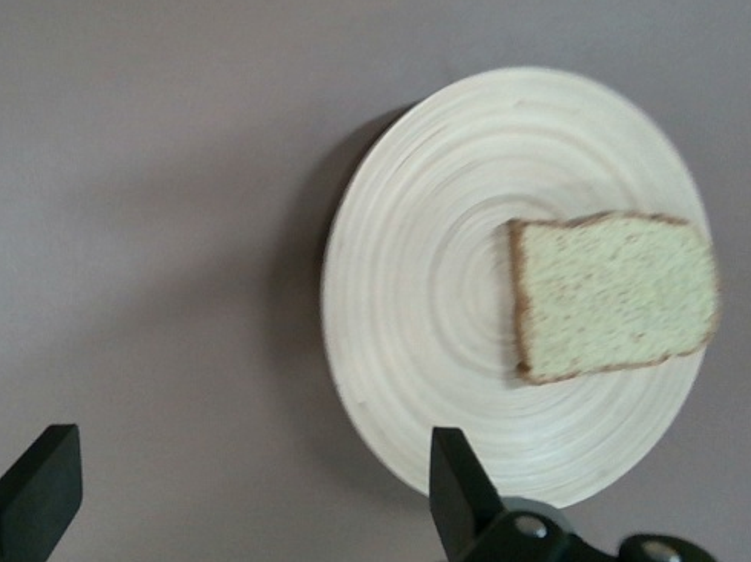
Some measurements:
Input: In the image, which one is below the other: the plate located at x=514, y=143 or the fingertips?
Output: the fingertips
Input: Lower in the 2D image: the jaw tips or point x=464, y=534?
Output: point x=464, y=534
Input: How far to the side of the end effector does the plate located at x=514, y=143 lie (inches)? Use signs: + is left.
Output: -6.4
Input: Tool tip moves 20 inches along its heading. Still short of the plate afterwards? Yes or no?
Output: no
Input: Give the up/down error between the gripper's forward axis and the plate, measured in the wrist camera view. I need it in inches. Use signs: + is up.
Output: 4.2
